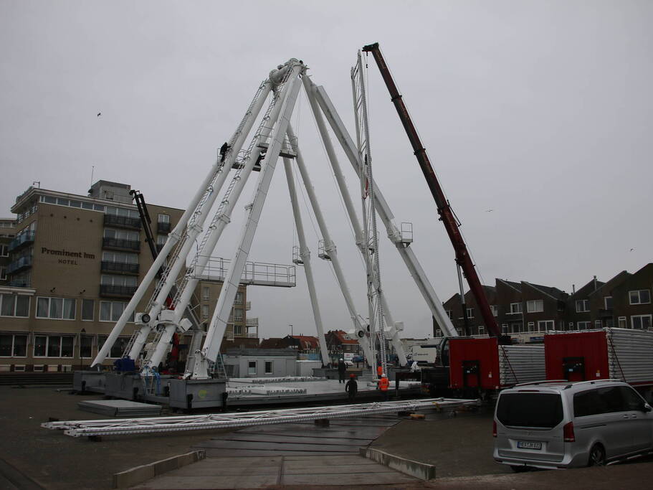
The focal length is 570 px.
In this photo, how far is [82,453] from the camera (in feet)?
39.0

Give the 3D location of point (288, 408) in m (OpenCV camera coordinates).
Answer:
(-1.35, 5.80, 20.25)

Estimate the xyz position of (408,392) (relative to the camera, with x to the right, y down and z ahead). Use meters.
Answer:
(3.70, 6.63, 25.63)

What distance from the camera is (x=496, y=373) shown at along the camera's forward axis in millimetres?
19407

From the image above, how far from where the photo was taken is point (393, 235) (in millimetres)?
28172

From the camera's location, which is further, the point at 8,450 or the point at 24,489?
the point at 8,450

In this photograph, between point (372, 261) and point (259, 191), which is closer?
point (259, 191)

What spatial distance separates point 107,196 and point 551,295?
50785mm

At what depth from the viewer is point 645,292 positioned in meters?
53.4

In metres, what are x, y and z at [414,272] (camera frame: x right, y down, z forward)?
(4.34, 1.37, 28.09)

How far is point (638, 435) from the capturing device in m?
9.99

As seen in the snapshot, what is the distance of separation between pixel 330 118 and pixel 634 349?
17.4 m

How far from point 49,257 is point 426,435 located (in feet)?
157

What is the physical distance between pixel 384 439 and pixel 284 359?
2116 cm

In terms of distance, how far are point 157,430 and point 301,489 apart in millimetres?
7280

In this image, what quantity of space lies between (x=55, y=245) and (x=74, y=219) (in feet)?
10.5

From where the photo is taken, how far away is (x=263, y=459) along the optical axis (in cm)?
1089

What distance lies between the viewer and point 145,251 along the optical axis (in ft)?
197

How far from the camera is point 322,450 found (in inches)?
481

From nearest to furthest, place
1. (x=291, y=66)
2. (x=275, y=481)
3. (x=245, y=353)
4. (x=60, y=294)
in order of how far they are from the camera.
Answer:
(x=275, y=481) < (x=291, y=66) < (x=245, y=353) < (x=60, y=294)

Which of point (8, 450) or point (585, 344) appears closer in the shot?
point (8, 450)

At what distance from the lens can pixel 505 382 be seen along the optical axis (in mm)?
19782

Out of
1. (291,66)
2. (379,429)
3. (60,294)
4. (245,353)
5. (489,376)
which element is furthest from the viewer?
(60,294)
